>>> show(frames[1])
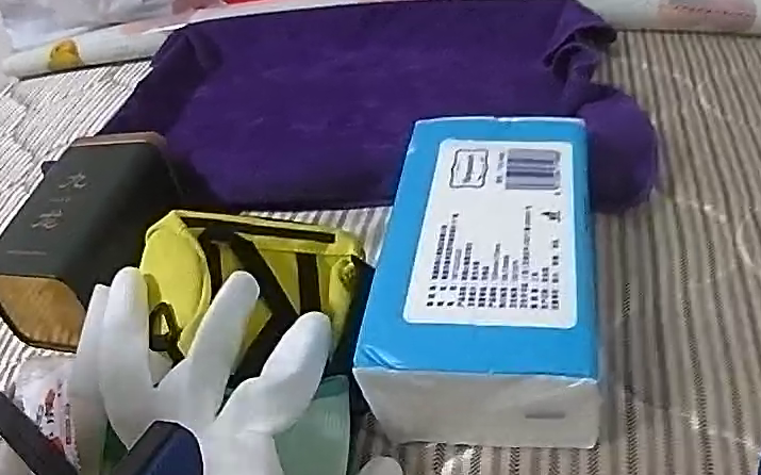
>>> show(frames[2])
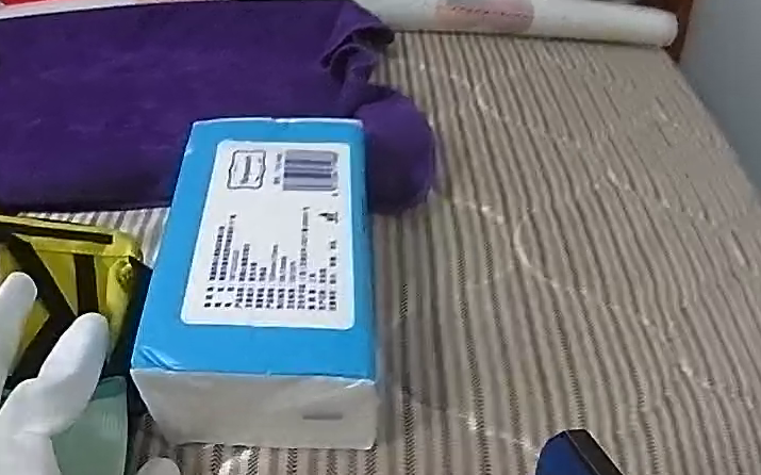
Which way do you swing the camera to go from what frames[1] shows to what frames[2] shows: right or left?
Right.

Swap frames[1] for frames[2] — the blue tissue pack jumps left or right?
Left.

